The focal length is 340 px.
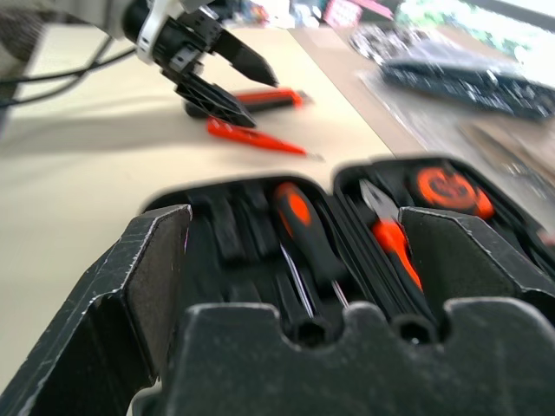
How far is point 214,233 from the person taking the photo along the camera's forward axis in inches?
9.64

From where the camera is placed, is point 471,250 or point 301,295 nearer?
point 471,250

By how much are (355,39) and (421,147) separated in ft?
1.095

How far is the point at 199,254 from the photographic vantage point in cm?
23.6

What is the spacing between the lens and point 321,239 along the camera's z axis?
236 mm

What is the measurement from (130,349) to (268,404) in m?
0.033

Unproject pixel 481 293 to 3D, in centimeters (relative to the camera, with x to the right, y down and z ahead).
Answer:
(4.1, 1.7, 6.7)

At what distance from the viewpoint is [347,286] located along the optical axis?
0.714 feet

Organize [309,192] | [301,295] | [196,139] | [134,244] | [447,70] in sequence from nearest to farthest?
[134,244], [301,295], [309,192], [196,139], [447,70]

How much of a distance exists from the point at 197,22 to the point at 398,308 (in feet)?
0.891

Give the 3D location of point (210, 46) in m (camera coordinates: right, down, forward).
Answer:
(-0.055, -0.141, 0.307)

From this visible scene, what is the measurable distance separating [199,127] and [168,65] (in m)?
0.081

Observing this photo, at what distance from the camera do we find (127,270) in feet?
0.203

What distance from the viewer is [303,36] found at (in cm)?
61.7

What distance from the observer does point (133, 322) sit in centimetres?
6.1

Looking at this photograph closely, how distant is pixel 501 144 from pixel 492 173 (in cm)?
3.7

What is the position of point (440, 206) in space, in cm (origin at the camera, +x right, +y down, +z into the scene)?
(13.1, 0.2, 26.9)

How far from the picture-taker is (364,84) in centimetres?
49.8

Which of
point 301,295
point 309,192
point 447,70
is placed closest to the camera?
point 301,295

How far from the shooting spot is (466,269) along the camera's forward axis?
0.233 feet

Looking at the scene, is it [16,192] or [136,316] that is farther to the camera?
[16,192]

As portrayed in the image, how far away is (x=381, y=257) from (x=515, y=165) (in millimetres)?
230

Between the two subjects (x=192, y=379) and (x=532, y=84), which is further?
(x=532, y=84)
